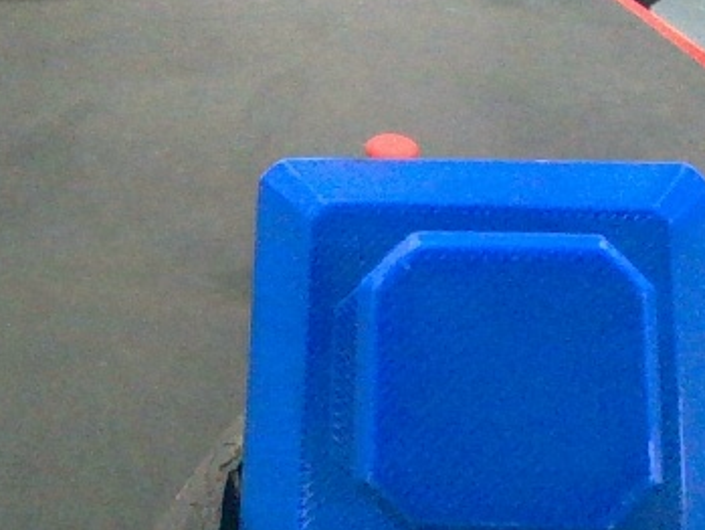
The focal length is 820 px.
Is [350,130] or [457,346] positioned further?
[350,130]

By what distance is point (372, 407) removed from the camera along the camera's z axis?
0.226 feet

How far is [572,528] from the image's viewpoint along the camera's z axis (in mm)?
71

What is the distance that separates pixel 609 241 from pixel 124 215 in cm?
61.0

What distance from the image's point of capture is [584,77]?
36.19 inches

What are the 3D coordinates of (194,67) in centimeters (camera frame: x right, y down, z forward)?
(-17.0, -21.3, 88.6)

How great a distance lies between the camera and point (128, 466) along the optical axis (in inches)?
17.93

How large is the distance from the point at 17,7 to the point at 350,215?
1.048m

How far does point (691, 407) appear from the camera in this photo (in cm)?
7.6

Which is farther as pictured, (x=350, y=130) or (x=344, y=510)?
(x=350, y=130)

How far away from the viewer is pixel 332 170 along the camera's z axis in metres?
0.087

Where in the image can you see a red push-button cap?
(390, 146)

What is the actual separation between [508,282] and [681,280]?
0.062 feet

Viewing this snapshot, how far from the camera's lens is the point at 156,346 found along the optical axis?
0.531 metres

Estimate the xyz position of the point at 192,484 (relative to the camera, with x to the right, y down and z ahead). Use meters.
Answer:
(-0.016, 0.022, 0.082)

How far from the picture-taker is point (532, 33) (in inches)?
40.10

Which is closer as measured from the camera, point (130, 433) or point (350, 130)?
point (130, 433)

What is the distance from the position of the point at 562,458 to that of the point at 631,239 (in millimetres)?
22
